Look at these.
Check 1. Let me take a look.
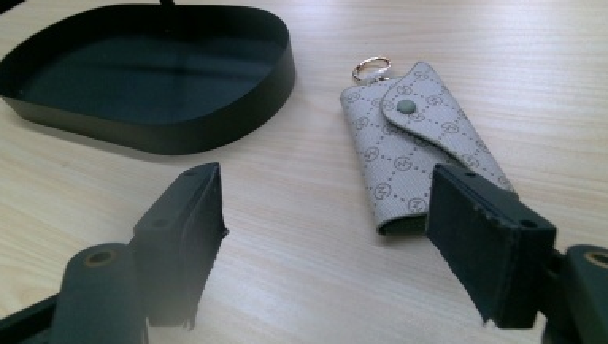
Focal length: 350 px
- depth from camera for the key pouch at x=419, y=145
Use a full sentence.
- Measured from the camera, the key pouch at x=419, y=145 is 17.9 centimetres away.
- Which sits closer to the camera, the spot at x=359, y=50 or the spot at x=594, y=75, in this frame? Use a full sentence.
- Weighing the spot at x=359, y=50 against the spot at x=594, y=75 for camera distance, the nearer is the spot at x=594, y=75.
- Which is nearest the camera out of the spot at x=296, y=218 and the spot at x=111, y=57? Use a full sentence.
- Measured from the camera, the closer of the spot at x=296, y=218 and the spot at x=111, y=57 is the spot at x=296, y=218.
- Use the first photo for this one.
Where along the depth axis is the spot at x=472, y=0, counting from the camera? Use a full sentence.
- The spot at x=472, y=0 sits 30.5 centimetres from the camera.
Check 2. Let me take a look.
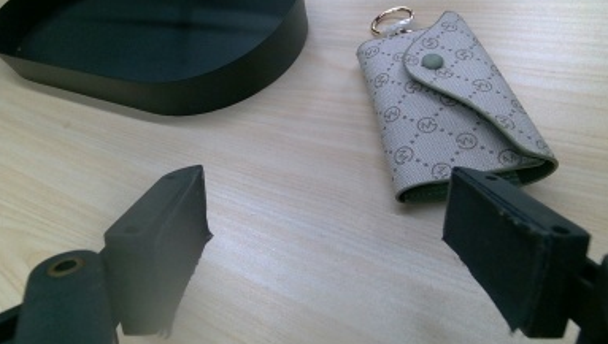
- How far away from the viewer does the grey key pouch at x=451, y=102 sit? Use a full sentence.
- Along the camera's viewing axis, the grey key pouch at x=451, y=102 is 16.0 centimetres out.
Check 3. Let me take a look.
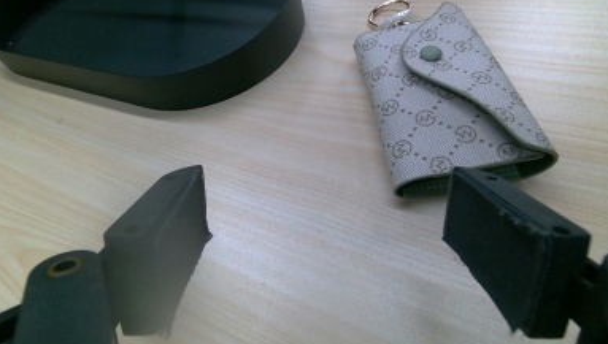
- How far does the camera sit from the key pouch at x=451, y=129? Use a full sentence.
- The range from the camera to the key pouch at x=451, y=129 is 15.1 centimetres.
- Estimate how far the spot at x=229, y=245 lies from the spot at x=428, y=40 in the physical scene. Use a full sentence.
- The estimated distance from the spot at x=229, y=245 to the spot at x=428, y=40 is 14.2 centimetres.
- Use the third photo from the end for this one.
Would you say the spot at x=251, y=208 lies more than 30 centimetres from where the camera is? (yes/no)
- no
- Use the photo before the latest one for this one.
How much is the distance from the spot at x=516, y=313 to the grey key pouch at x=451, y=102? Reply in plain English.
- Straight-line distance, the spot at x=516, y=313 to the grey key pouch at x=451, y=102: 11.0 centimetres.
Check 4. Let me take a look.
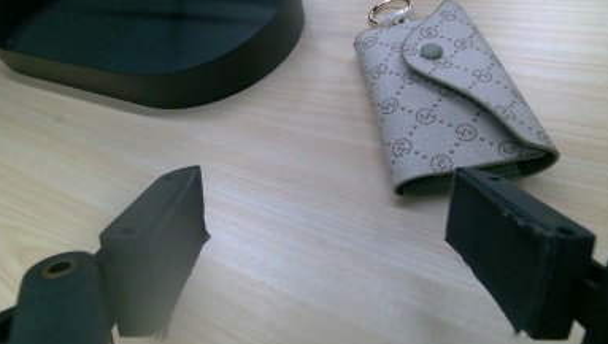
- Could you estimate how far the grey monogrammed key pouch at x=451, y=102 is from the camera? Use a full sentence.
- The grey monogrammed key pouch at x=451, y=102 has a depth from the camera of 15.5 centimetres.
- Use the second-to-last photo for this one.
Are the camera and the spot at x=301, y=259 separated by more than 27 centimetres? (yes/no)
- no
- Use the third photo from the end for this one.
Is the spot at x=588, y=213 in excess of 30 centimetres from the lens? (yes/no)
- no
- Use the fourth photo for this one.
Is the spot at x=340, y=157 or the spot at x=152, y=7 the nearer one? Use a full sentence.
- Of the spot at x=340, y=157 and the spot at x=152, y=7, the one in front from the camera's view is the spot at x=340, y=157.
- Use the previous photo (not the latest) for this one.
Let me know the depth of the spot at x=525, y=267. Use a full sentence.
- The spot at x=525, y=267 appears at a camera distance of 6.8 centimetres.
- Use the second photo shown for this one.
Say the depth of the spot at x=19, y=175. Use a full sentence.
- Seen from the camera, the spot at x=19, y=175 lies at a depth of 21.9 centimetres.
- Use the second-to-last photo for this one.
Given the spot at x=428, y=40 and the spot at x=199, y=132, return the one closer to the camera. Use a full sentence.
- The nearer to the camera, of the spot at x=428, y=40 and the spot at x=199, y=132, is the spot at x=428, y=40.
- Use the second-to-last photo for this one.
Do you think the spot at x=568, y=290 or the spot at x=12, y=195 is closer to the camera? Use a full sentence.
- Of the spot at x=568, y=290 and the spot at x=12, y=195, the camera is closer to the spot at x=568, y=290.
